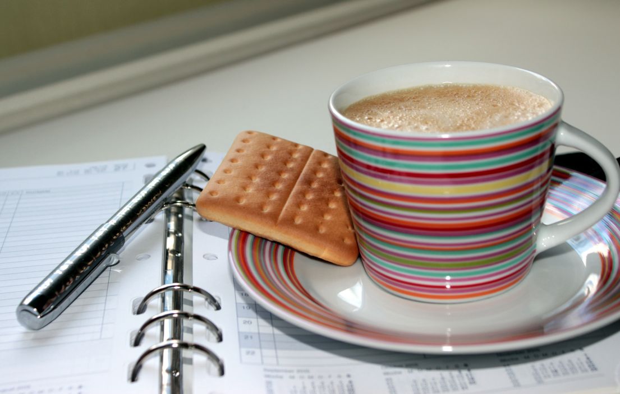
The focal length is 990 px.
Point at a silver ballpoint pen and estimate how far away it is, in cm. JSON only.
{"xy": [102, 244], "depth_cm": 41.2}
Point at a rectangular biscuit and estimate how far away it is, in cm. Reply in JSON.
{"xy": [283, 195], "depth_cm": 41.9}
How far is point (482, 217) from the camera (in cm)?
36.0
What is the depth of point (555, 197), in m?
0.435
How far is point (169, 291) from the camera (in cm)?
39.4
